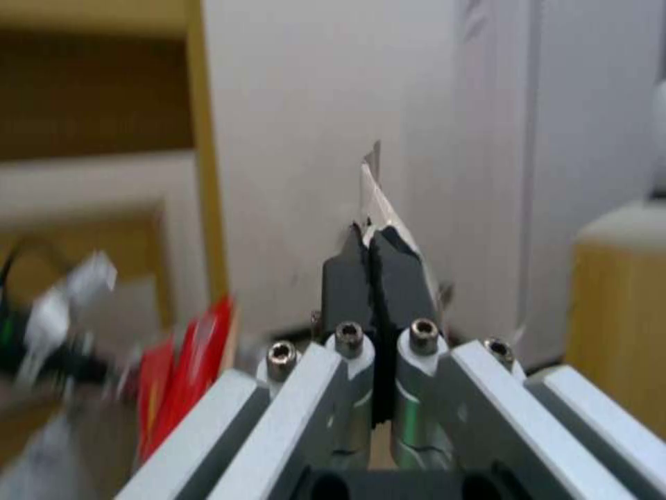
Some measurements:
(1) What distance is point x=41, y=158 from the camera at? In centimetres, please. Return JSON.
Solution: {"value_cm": 68.2}
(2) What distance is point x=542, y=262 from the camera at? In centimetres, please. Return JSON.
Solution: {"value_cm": 91.6}
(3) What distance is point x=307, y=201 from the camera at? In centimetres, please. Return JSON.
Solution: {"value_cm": 124.7}
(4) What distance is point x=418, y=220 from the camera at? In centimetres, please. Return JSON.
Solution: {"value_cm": 145.8}
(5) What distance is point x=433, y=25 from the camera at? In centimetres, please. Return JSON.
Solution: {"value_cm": 137.9}
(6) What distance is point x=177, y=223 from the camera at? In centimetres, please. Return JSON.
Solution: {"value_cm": 105.0}
